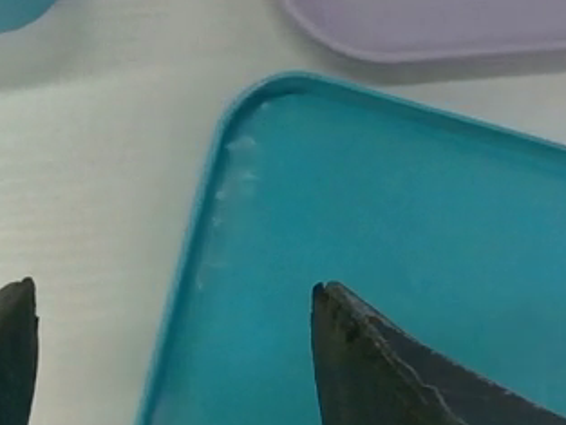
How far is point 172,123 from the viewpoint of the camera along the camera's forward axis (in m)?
0.21

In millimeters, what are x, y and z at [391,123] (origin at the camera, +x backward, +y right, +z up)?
(-226, 30, 25)

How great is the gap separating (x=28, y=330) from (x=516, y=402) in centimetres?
8.1

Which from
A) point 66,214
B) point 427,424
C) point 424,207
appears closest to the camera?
point 427,424

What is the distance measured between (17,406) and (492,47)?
16.7cm

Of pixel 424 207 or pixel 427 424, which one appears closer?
pixel 427 424

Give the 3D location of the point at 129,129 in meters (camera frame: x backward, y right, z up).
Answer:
(-0.211, -0.042, 0.023)

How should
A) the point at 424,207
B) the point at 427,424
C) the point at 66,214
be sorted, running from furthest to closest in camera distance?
1. the point at 424,207
2. the point at 66,214
3. the point at 427,424

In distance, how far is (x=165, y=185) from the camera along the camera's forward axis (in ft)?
0.70

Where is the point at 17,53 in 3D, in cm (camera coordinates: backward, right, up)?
(-20.3, -7.2, 4.3)

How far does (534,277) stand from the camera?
0.24 meters

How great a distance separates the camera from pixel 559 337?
240 mm

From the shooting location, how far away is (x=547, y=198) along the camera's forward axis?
0.778ft

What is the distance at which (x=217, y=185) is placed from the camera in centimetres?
21.5

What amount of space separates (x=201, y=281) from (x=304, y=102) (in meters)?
0.06

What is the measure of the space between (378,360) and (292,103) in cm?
12.5

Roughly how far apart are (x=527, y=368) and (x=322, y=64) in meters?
0.11

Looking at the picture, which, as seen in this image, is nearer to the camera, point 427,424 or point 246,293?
point 427,424

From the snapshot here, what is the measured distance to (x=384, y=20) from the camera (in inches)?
8.82

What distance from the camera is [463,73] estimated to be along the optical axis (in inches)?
9.09

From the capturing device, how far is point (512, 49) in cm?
23.1

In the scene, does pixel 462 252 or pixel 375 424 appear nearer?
pixel 375 424

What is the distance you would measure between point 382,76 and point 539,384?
0.330 ft
